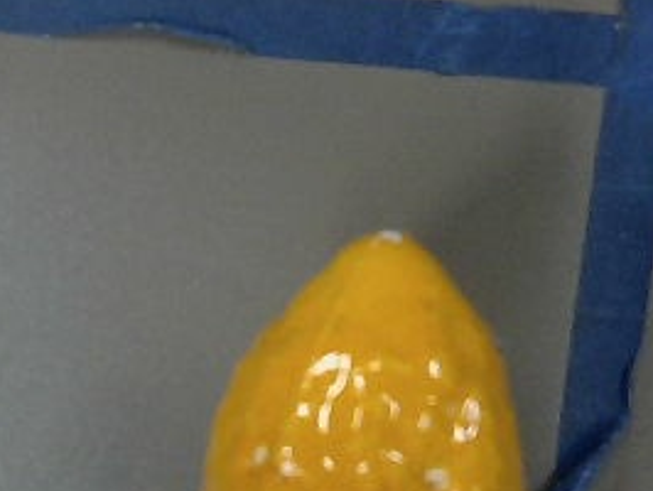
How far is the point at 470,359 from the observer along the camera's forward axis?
136 millimetres

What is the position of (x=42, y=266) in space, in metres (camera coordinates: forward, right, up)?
(0.163, -0.041, -0.003)

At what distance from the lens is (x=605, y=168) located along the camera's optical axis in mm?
160

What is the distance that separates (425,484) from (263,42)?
65mm

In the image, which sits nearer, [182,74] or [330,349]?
[330,349]

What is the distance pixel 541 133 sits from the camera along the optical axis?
159mm

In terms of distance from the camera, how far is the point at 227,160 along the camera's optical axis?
0.16 metres

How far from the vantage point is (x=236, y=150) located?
6.29 inches

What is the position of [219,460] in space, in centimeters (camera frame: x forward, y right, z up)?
(13.5, -1.3, -2.6)

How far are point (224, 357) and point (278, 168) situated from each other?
0.094ft

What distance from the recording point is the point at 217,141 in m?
0.16

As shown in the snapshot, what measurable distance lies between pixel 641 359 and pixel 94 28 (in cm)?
9.0

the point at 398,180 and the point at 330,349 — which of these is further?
the point at 398,180

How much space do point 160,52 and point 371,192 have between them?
0.04 metres

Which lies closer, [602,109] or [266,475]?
[266,475]

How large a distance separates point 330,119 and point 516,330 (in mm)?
40

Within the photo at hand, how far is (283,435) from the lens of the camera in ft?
0.43

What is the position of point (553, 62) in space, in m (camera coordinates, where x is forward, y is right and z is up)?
(0.157, 0.031, 0.025)

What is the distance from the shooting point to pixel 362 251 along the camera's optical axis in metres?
0.14

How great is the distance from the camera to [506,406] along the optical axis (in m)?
0.14

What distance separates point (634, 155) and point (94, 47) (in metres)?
0.08
